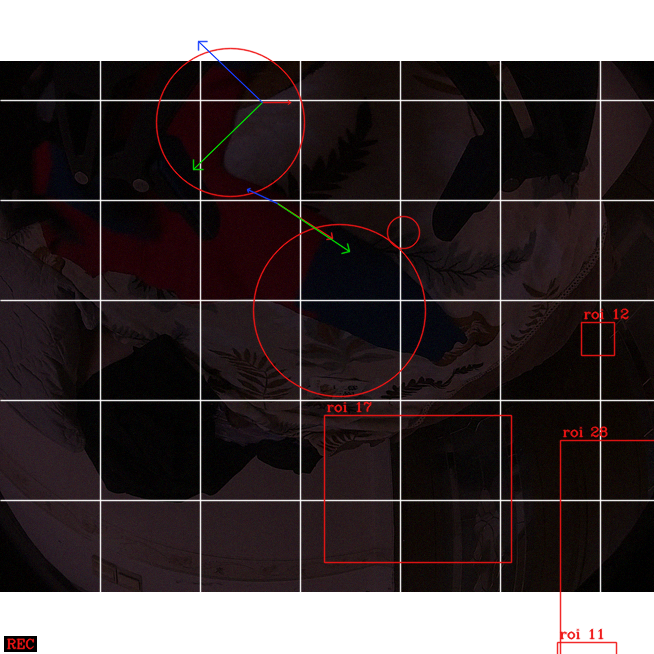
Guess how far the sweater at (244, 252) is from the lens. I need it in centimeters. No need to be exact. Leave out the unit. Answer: 24
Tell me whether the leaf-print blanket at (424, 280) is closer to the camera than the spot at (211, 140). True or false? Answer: False.
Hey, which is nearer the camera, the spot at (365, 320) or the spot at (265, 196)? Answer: spot at (265, 196)
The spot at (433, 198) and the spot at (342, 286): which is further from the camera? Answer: spot at (342, 286)
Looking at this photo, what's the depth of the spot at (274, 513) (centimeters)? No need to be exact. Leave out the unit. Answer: 64
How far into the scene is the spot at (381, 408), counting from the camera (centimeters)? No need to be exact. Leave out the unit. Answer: 50
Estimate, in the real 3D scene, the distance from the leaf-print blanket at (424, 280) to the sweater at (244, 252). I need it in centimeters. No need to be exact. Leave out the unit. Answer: 19
